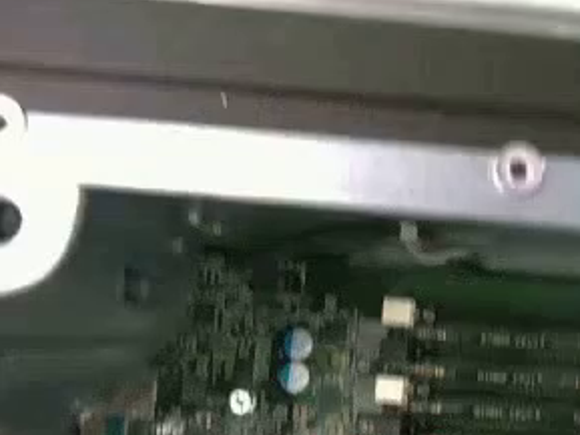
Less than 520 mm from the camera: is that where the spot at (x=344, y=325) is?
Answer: Yes
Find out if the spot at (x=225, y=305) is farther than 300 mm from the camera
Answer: No
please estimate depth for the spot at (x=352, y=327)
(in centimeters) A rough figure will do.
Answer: ~22 cm
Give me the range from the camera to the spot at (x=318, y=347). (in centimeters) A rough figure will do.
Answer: ~22 cm
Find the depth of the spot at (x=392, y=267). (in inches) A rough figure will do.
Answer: ~8 in
